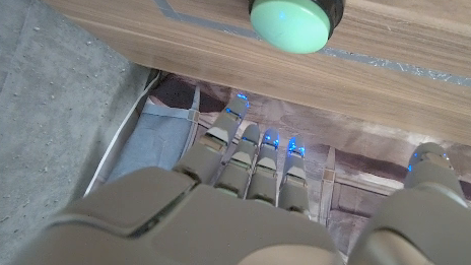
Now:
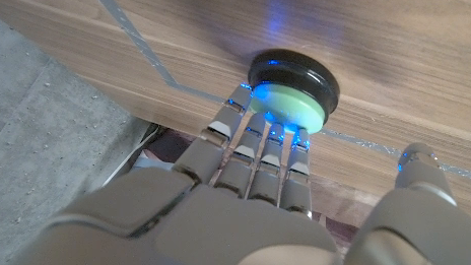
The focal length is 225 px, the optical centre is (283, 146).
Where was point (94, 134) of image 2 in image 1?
[97, 83]
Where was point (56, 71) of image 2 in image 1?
[42, 13]
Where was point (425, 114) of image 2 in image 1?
[448, 12]
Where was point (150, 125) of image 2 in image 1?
[151, 71]
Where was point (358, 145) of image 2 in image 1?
[370, 65]
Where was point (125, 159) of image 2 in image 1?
[131, 109]
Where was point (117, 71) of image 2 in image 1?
[107, 4]
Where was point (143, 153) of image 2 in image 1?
[149, 100]
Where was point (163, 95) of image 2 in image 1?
[161, 30]
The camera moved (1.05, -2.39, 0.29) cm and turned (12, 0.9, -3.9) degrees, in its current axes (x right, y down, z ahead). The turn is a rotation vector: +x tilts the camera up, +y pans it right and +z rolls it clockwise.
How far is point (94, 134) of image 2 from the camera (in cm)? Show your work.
Same point in image 1: (97, 83)
Lens distortion: small, but non-square pixels can throw off triangulation
Estimated depth ≈ 48.5 cm
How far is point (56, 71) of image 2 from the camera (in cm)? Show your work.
Same point in image 1: (42, 13)
Lens distortion: small, but non-square pixels can throw off triangulation
Estimated depth ≈ 37.8 cm
